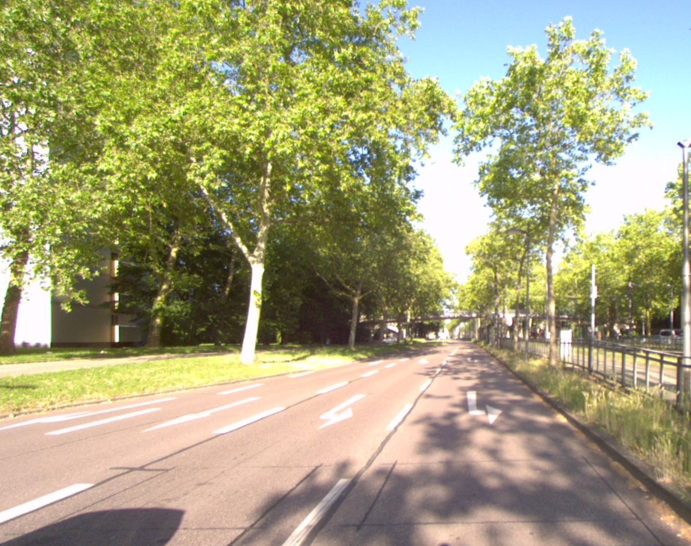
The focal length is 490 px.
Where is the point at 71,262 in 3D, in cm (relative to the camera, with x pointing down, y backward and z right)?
(-17, -1986, -913)

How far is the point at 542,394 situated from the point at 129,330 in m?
43.8

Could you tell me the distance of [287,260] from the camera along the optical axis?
5281 centimetres

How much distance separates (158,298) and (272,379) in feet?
55.4

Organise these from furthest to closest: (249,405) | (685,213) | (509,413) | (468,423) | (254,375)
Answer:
(254,375)
(249,405)
(509,413)
(468,423)
(685,213)

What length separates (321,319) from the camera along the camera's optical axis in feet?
184

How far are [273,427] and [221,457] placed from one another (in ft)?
7.97

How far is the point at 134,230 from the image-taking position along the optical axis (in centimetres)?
2839

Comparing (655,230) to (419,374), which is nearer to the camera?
(419,374)

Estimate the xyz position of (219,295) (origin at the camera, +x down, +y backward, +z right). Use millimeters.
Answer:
(1938, -41445, -9270)

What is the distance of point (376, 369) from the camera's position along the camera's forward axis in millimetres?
24531

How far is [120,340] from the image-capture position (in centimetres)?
4676

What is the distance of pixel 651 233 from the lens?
3616 cm

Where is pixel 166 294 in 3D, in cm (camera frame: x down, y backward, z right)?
(161, -3509, -1100)

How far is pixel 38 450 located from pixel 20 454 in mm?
235

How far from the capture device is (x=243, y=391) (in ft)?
55.2

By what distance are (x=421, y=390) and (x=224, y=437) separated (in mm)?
7065

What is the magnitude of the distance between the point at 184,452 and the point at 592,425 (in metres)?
6.38

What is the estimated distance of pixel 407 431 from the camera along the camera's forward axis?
8.47 meters

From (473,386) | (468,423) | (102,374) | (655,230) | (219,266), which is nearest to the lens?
(468,423)

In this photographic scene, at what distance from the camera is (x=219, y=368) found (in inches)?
849

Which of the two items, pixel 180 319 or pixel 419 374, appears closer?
pixel 419 374

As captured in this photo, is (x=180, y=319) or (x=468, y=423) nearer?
(x=468, y=423)
